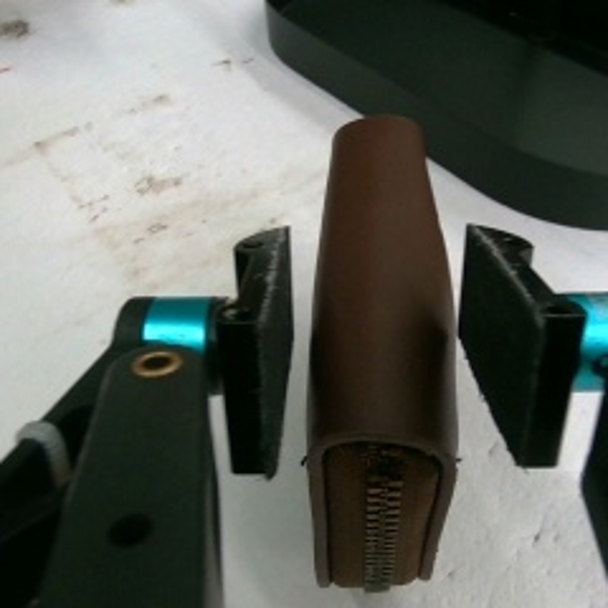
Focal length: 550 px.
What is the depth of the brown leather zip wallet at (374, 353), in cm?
10.8
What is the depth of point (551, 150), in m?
0.27
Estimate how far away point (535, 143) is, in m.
0.27
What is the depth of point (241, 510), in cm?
16.4
